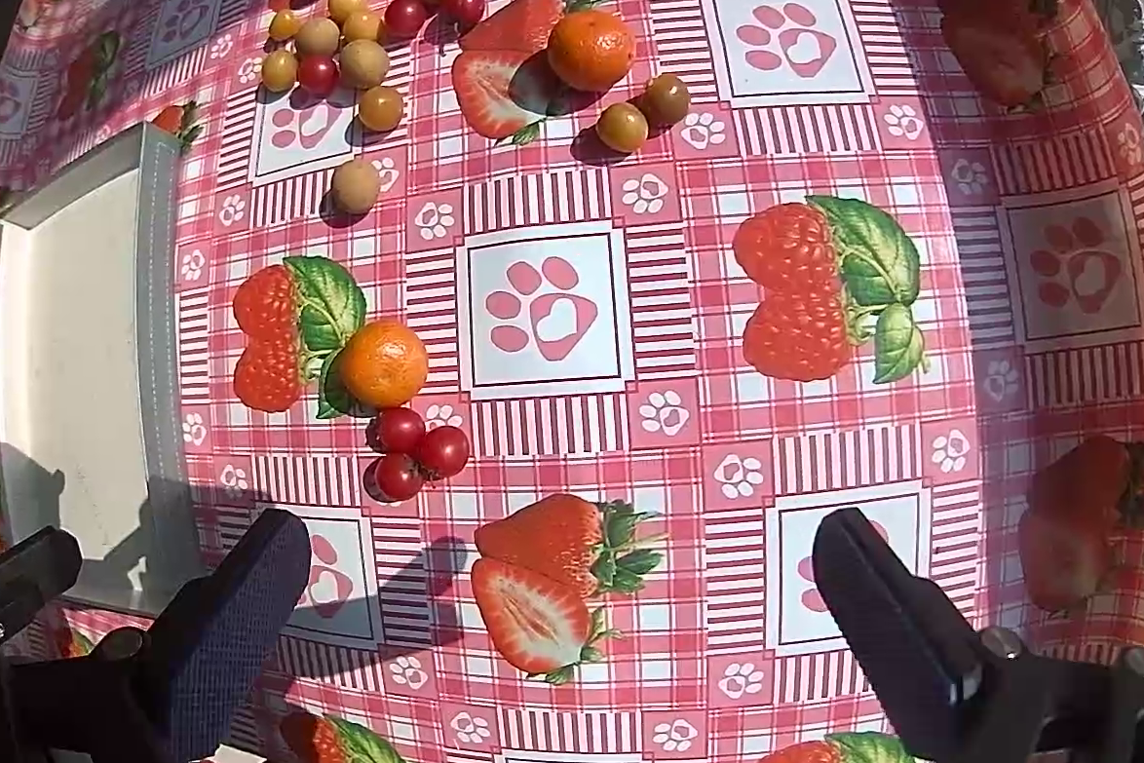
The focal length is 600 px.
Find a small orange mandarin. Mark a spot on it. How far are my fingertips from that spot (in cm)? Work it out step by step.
Where the fingertips would meet: pixel (564, 508), depth ≈ 12.9 cm
Small orange mandarin: pixel (383, 364), depth ≈ 24.2 cm
Forward = object depth − fingertip depth = 24.2 − 12.9 = 11.3 cm
Right of the fingertips ≈ -7.4 cm
Down from the fingertips ≈ -2.8 cm
Straight-line distance = √(forward² + right² + down²) = √(11.3² + (-7.4)² + (-2.8)²) = 13.8 cm
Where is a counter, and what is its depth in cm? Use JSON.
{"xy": [778, 144], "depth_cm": 24.7}
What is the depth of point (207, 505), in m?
0.290
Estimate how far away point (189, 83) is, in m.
0.322
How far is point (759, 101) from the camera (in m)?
0.251
